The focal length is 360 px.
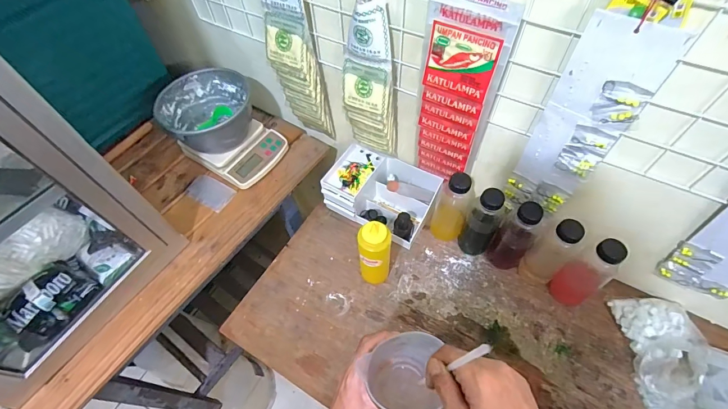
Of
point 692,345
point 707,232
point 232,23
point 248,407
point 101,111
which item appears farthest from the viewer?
point 248,407

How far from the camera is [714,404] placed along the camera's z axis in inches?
23.65

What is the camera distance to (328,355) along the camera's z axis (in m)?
0.689

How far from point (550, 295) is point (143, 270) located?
79.5 cm

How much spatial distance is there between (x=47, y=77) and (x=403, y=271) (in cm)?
80.4

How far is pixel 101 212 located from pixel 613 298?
0.934 metres

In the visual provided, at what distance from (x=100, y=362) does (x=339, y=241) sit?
48.0 centimetres

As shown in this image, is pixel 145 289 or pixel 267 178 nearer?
pixel 145 289

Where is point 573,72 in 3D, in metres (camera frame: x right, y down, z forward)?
(0.264, -0.167, 0.454)

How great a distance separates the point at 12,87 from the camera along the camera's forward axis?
40.0 cm

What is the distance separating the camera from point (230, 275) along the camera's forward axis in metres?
1.458

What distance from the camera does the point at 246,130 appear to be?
807mm

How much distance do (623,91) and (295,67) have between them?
20.67 inches

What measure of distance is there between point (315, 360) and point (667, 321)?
0.651 metres

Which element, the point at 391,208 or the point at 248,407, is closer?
the point at 391,208

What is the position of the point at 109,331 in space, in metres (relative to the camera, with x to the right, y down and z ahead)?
(-0.462, 0.231, 0.654)

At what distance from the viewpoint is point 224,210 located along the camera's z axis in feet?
2.549

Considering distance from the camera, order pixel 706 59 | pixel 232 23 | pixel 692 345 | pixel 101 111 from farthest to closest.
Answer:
1. pixel 101 111
2. pixel 232 23
3. pixel 692 345
4. pixel 706 59

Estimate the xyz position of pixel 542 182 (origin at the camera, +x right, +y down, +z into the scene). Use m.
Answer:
(0.305, -0.037, 0.616)

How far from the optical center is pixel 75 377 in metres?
0.606

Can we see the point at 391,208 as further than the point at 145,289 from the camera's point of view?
Yes

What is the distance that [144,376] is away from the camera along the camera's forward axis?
1.339 metres

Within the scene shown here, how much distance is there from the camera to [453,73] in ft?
1.736
